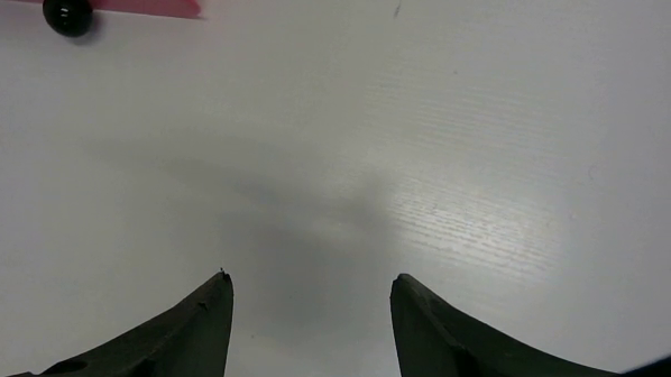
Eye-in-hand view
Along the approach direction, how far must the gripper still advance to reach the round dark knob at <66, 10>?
Still 21.0 cm.
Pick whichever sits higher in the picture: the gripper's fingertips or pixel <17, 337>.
The gripper's fingertips are higher in the picture.
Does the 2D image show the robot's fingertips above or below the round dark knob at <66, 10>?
The robot's fingertips appear below the round dark knob at <66, 10> in the 2D image.
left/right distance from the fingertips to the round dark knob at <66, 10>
Maybe 16.1 cm left.
